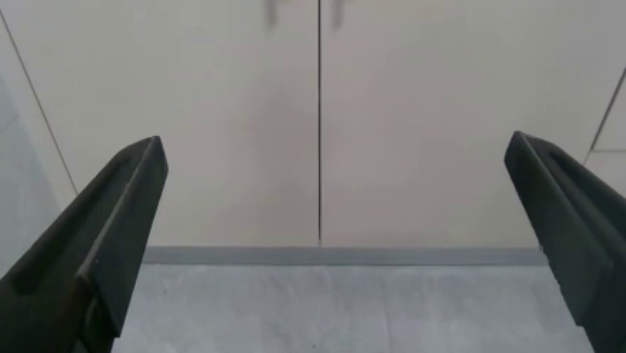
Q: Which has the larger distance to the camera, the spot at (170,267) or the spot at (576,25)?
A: The spot at (170,267).
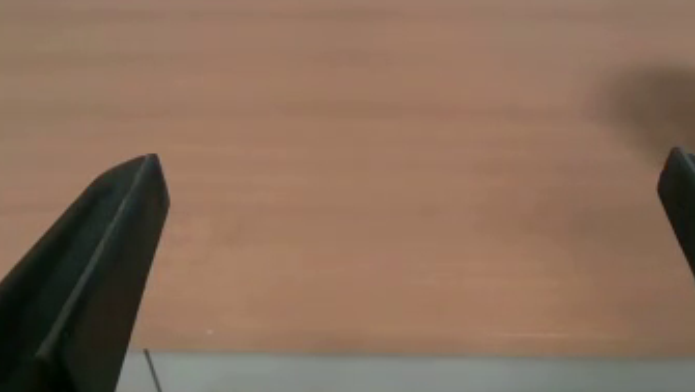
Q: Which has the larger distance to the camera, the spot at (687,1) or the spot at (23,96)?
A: The spot at (687,1).
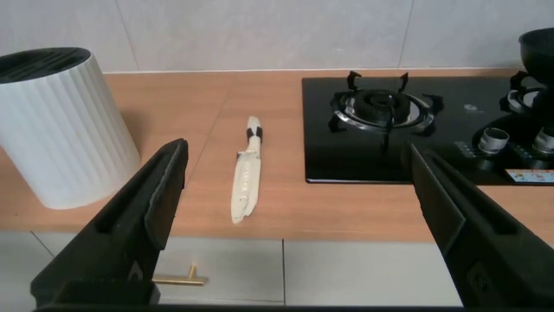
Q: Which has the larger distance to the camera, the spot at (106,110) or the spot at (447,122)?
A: The spot at (447,122).
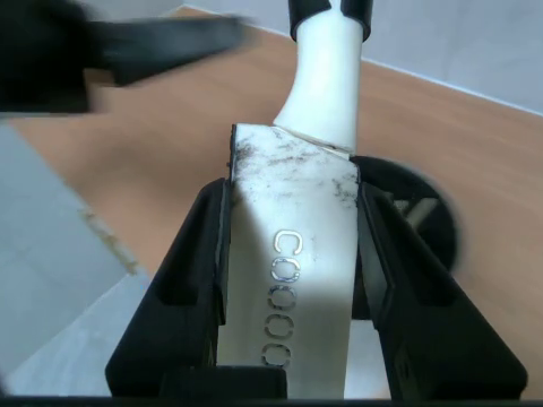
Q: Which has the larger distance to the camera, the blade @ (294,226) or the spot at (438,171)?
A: The spot at (438,171).
